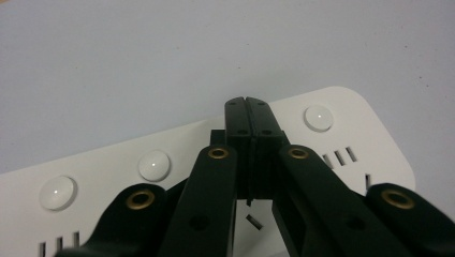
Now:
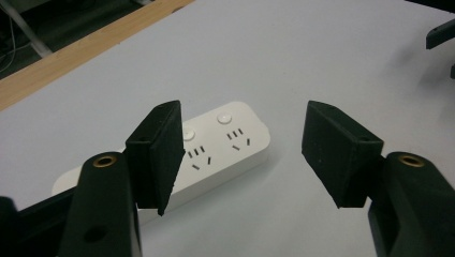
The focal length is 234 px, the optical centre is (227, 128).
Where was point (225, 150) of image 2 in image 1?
hidden
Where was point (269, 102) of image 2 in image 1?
[378, 94]
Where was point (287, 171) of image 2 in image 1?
hidden
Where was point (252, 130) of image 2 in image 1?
[375, 156]
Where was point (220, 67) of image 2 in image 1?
[294, 19]
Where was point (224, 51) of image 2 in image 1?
out of view
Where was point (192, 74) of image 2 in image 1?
[248, 22]
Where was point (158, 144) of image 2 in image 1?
on the gripper
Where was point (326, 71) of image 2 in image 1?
out of view
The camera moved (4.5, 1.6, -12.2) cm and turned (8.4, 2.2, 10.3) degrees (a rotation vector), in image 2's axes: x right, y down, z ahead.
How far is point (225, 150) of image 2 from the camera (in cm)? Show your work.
In image 1: hidden, so can't triangulate
Estimated depth ≈ 22.3 cm
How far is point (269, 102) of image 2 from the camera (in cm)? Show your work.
In image 1: (378, 94)
Lens distortion: small
With the camera's turn undone = (378, 94) rotated by (-8.4, -2.2, -10.3) degrees = (358, 104)
Parallax in x = 358 - 269 = 89 px
Pixels from centre = 358 - 227 = 131 px
Depth = (focal length · move right - pixels from centre · move ahead) / parallax = (234 · 4.5 - 131 · (-12.2)) / 89 = (1053 - (-1598.2)) / 89 = 2651.2 / 89 = 29.8 cm
